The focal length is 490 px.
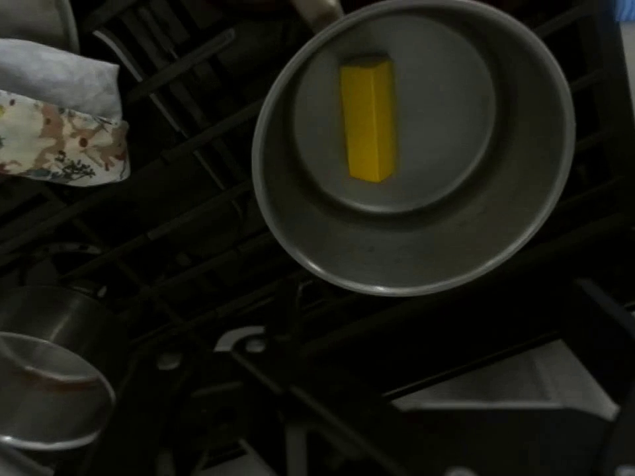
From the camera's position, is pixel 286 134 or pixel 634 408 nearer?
pixel 634 408

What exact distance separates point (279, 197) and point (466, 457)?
266 mm

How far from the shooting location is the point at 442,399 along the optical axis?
42.3 centimetres

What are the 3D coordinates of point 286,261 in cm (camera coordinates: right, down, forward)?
(-2.8, 2.2, 45.7)

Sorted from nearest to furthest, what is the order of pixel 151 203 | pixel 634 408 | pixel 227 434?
1. pixel 634 408
2. pixel 227 434
3. pixel 151 203

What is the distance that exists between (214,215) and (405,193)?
16.7cm

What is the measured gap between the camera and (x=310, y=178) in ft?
1.253

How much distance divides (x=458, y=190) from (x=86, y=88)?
279mm

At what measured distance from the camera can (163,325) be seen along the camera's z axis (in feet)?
1.620

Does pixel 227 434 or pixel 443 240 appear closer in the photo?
pixel 227 434

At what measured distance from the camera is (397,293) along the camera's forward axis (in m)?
0.319

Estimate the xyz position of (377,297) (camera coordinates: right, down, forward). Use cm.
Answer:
(5.9, 5.9, 47.6)

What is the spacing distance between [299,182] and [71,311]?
9.09 inches

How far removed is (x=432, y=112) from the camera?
0.365 m

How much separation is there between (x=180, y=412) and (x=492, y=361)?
15.09 inches

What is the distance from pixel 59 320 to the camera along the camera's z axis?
411 millimetres

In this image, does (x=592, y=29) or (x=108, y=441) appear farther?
(x=592, y=29)

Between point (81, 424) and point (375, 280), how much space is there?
312mm

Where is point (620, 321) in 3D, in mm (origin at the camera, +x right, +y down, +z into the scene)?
(80, 22, 124)

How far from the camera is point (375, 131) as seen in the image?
350 mm

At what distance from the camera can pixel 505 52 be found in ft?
0.991

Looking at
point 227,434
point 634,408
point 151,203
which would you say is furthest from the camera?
point 151,203

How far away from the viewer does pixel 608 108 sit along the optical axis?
37.0 centimetres
